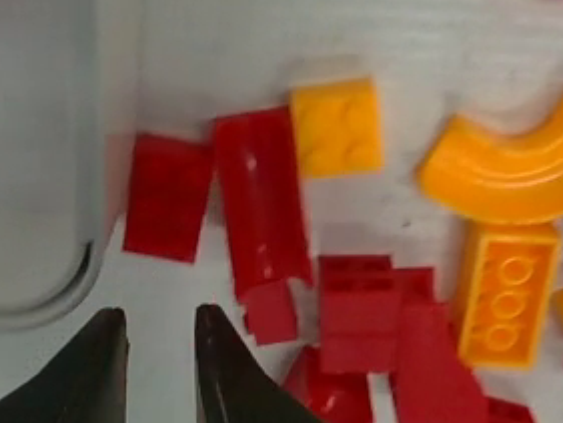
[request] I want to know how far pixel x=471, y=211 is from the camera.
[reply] 15.9 cm.
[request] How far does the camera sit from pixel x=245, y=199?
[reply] 15.9 cm.
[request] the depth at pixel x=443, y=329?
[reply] 16.4 cm.
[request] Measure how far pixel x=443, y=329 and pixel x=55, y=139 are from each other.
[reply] 8.7 cm.
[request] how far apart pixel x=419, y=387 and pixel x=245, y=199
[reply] 5.5 cm.
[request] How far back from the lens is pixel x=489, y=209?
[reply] 15.9 cm.
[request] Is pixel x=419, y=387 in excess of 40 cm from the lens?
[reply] No.
